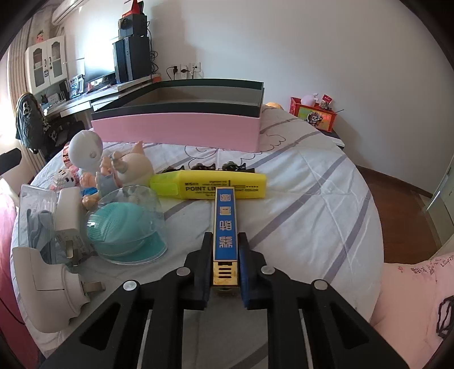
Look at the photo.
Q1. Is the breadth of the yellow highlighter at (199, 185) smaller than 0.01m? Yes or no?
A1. no

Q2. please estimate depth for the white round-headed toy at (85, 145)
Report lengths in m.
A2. 0.13m

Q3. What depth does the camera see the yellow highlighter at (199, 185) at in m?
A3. 0.14m

